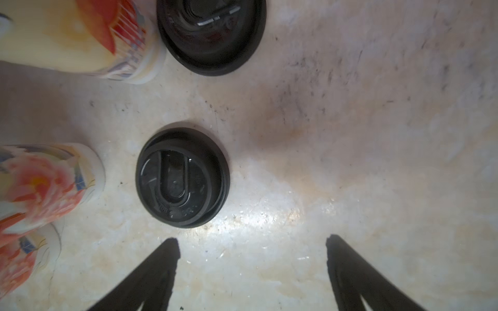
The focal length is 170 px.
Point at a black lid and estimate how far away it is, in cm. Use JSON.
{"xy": [182, 178], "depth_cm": 15.5}
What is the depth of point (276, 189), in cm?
16.1
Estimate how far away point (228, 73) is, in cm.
15.1
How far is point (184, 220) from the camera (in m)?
0.157
